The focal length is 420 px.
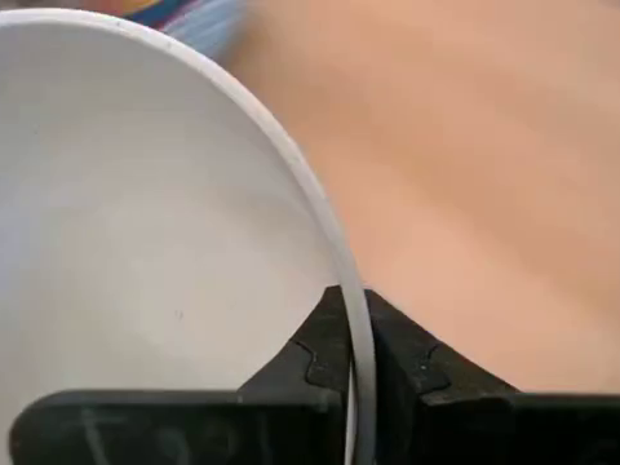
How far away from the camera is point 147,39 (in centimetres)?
8.8

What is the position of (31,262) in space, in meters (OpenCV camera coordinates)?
(-0.092, 0.010, 0.137)

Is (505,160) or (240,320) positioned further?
(505,160)

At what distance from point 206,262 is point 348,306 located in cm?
5.8

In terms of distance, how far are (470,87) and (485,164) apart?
0.153 ft

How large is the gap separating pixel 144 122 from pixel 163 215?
1.13 inches

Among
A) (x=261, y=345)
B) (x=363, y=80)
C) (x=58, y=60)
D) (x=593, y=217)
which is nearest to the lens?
(x=58, y=60)

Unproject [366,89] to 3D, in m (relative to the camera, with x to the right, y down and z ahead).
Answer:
(0.031, -0.079, 0.230)

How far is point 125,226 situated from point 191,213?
0.079ft

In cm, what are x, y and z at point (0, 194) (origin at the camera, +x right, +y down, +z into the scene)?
(-9.7, -1.2, 12.9)

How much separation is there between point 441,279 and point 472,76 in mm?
112

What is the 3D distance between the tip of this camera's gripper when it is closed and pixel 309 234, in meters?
0.022

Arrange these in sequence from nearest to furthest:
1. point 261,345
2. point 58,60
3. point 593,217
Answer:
point 58,60 < point 261,345 < point 593,217

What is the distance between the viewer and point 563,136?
0.195 m

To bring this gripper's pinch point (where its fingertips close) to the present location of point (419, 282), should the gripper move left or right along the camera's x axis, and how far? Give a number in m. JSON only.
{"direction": "right", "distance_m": 0.038}

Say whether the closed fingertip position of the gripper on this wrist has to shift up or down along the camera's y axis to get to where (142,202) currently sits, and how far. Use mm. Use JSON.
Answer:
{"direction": "up", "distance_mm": 28}

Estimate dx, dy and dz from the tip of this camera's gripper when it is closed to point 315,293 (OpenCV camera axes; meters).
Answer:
(-0.010, -0.002, 0.006)

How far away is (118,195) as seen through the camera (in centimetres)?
12.9

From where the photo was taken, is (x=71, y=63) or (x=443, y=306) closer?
(x=71, y=63)

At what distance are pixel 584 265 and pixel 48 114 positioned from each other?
0.666ft

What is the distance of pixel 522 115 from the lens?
0.204m

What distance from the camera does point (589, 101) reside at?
0.198 metres

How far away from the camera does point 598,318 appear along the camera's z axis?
16.4cm

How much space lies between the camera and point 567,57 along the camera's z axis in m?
0.209

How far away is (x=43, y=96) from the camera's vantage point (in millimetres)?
113

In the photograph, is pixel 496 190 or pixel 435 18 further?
pixel 435 18

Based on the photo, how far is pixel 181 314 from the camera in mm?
133
